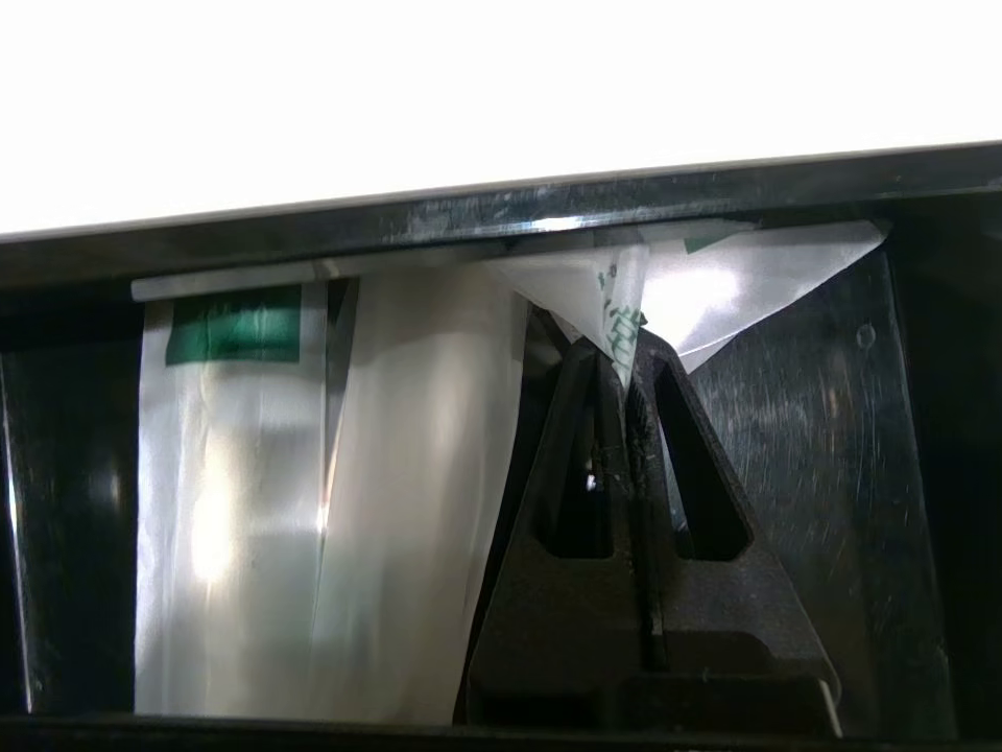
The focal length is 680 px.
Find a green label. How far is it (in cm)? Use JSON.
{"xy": [231, 325], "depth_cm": 12.9}
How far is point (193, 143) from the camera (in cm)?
9.7
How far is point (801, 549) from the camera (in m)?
0.154
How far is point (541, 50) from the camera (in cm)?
10.4
